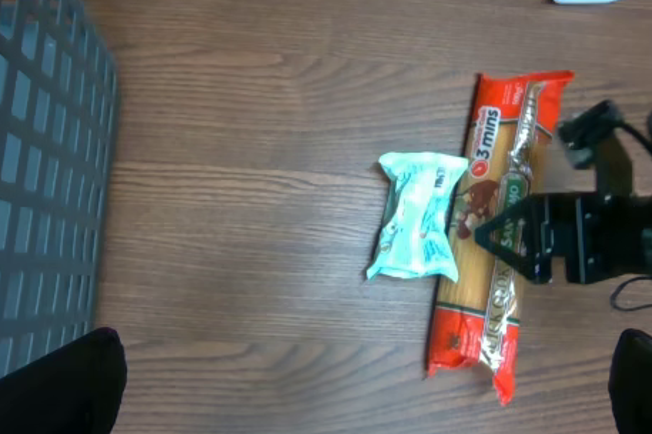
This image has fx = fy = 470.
Query: Please report the left/right offset of the grey basket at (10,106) from the gripper.
Result: Best guess: 19.6 cm left.
Query: Robot, how far up or down in your own frame do you need to shift to line up with the grey basket?
Result: Offset is 0.2 cm up.
Query: Tell me the along-axis distance from the gripper's tips to the grey basket.
Result: 18.0 cm forward.
